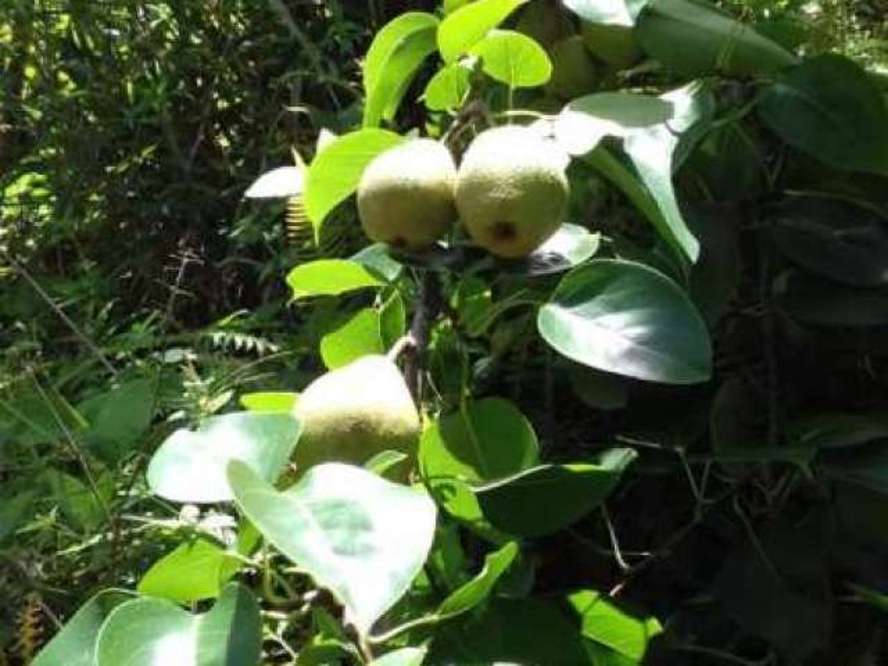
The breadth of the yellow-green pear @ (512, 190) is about 5 centimetres.
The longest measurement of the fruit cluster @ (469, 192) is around 10 centimetres.
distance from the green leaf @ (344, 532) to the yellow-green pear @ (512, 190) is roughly 22 centimetres
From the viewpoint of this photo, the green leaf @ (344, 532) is 91 centimetres away.
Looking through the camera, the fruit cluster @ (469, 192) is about 108 centimetres away.
